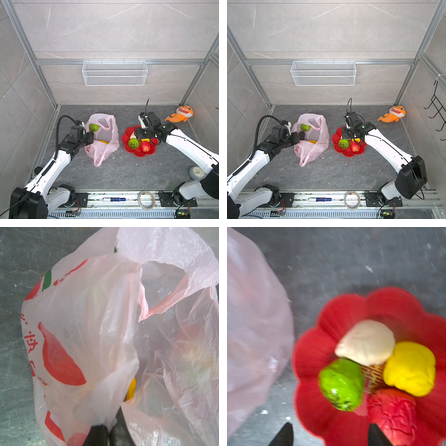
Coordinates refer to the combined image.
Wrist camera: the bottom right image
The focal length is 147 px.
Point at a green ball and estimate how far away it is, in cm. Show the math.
Location: (341, 384)
Opposite edges: (326, 398), (361, 371)
Size in the image = √((361 - 326)² + (398 - 371)²) = 44 px
Real size ≈ 6.3 cm
Distance = focal length · real size / size in the image = 147 · 6.3 / 44 = 21.0 cm
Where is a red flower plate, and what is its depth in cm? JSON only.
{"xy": [334, 316], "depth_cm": 25.0}
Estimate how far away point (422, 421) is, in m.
0.217
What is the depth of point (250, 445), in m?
0.293
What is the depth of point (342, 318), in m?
0.255
